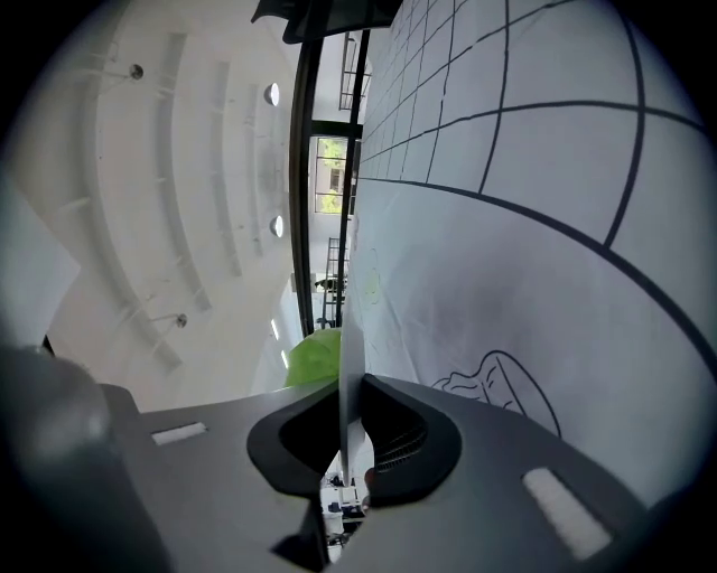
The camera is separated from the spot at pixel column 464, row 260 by 9.1 cm.
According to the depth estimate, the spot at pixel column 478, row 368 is 7.7 cm from the camera.
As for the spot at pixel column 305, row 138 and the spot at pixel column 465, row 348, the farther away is the spot at pixel column 305, row 138.
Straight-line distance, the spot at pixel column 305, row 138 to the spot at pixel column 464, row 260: 74.2 cm.
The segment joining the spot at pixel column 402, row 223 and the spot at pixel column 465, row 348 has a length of 14.4 cm.
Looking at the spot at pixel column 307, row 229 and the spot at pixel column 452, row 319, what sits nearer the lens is the spot at pixel column 452, row 319.
